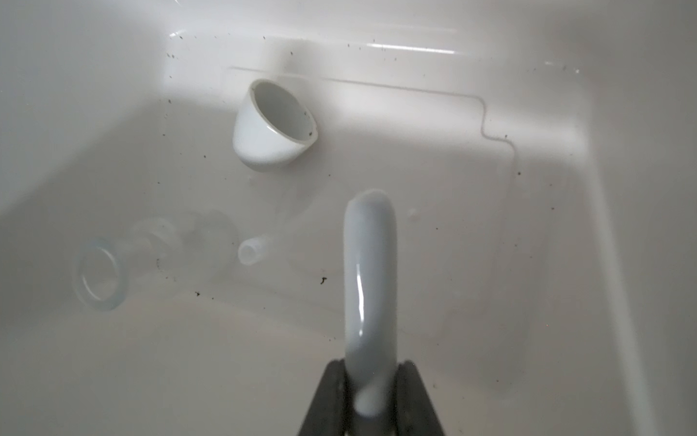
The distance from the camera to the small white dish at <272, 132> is 169 mm.
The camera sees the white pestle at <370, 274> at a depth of 84 mm.
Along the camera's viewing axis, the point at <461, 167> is 179 mm out.
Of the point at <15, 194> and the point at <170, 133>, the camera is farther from the point at <170, 133>.
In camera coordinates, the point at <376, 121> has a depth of 191 mm.
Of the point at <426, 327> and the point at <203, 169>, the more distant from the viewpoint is the point at <203, 169>.
